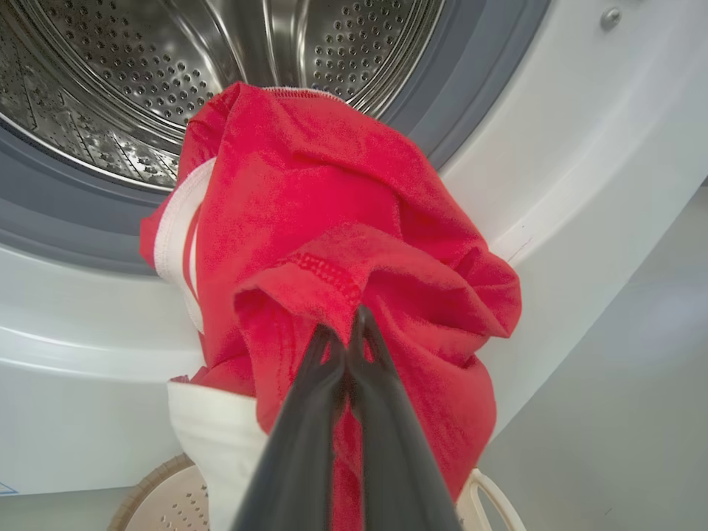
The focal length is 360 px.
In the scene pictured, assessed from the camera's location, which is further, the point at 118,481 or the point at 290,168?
the point at 118,481

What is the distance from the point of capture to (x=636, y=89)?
182 mm

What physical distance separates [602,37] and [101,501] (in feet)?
1.885

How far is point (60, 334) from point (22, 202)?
90 millimetres

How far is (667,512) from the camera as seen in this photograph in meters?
0.423

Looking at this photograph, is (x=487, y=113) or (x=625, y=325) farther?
(x=625, y=325)

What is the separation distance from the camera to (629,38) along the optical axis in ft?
0.560

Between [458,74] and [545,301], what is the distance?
172 mm

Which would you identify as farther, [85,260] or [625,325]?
[625,325]

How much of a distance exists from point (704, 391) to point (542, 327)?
551 mm

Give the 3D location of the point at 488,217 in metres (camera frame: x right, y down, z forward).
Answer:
(0.082, -0.029, 0.223)

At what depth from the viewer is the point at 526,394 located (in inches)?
14.28

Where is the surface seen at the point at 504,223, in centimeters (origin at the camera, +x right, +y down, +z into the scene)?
(9.2, -2.6, 22.5)

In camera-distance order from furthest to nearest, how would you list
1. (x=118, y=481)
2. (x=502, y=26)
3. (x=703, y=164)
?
(x=118, y=481) → (x=703, y=164) → (x=502, y=26)

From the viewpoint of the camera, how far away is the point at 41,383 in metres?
0.223

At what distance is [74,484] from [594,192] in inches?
19.99

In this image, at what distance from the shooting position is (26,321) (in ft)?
0.689

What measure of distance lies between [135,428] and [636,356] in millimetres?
761

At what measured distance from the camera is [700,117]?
0.605 ft

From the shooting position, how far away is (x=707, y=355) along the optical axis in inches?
25.36

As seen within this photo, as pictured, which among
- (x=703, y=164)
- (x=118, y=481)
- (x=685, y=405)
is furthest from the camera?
(x=685, y=405)

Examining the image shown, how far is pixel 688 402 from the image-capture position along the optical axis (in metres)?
0.558

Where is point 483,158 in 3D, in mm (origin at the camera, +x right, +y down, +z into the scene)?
(71, -58, 200)
